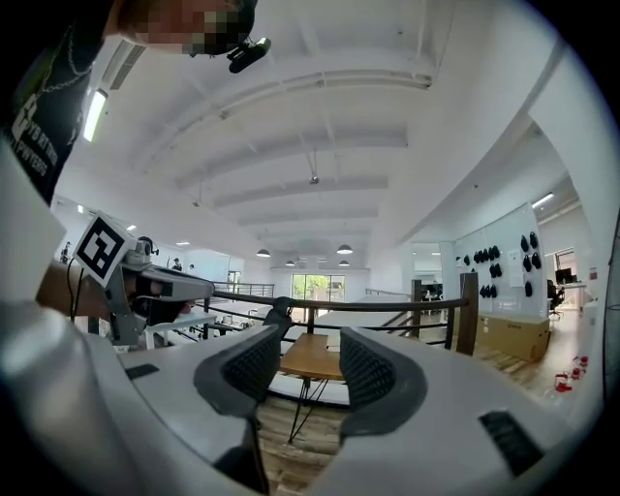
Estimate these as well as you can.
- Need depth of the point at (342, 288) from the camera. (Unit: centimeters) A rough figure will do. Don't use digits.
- Six hundred twenty centimetres
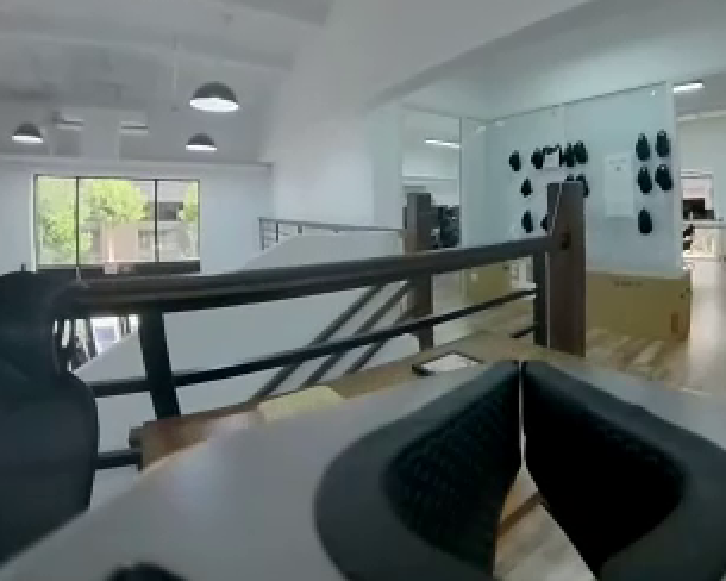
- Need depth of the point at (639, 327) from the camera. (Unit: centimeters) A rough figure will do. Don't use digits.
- Two hundred forty-seven centimetres
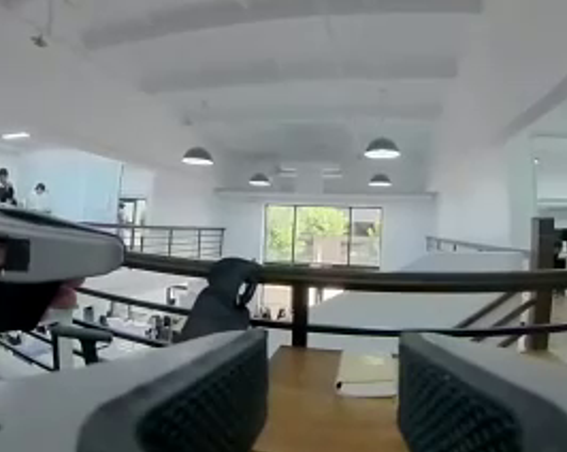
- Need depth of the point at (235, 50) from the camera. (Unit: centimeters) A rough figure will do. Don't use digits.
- Four hundred twenty-five centimetres
